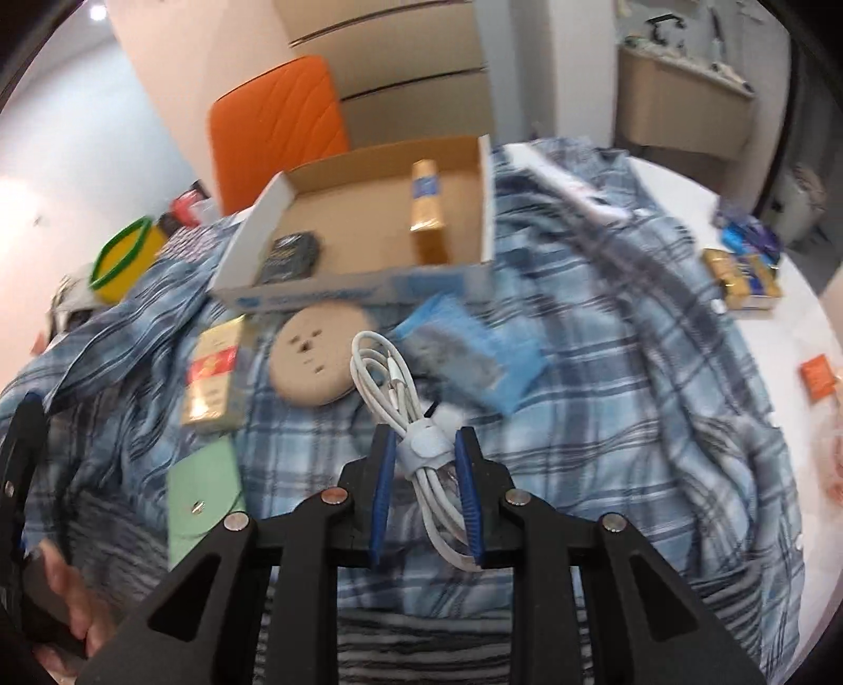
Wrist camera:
1. From the camera's point of view, which is nearer: the box @ x=355, y=198 or the tan round disc?
the tan round disc
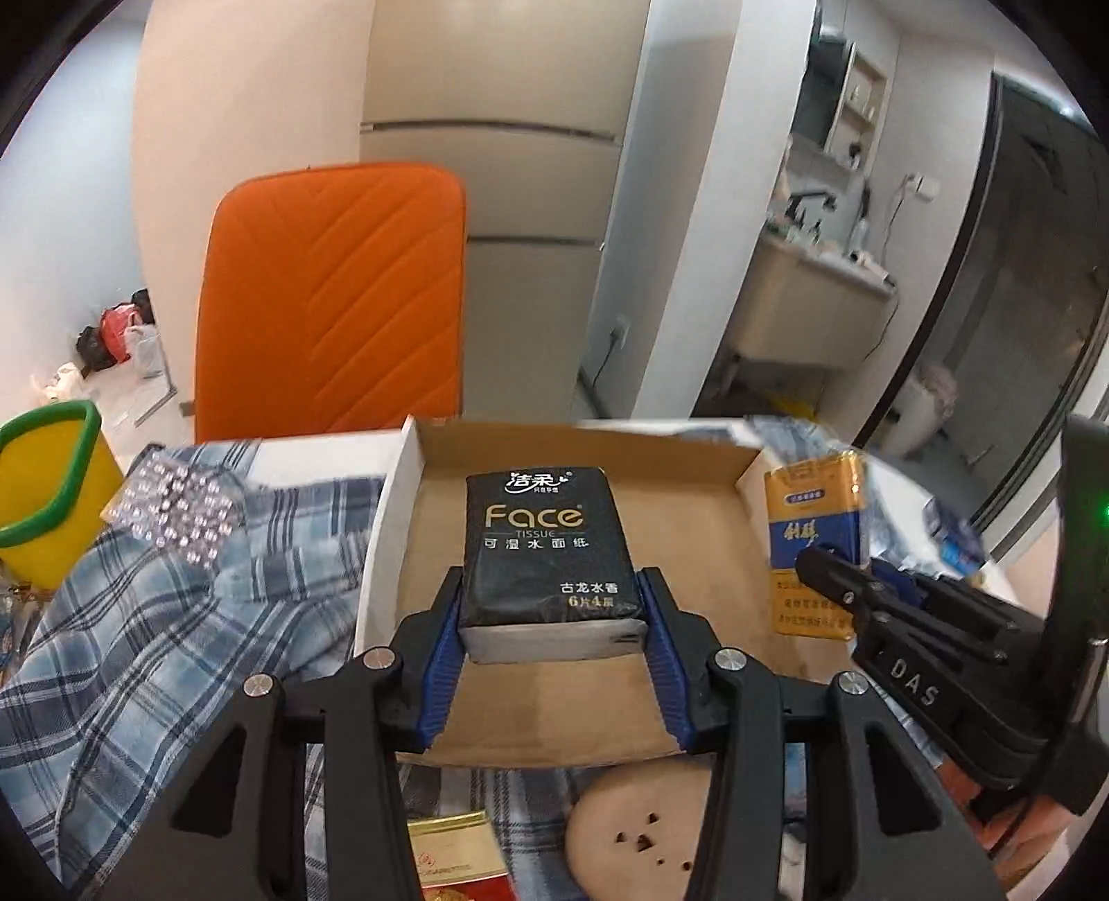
2. From the camera's point of view, which is nearer: the round beige disc or the shallow cardboard box?
the round beige disc
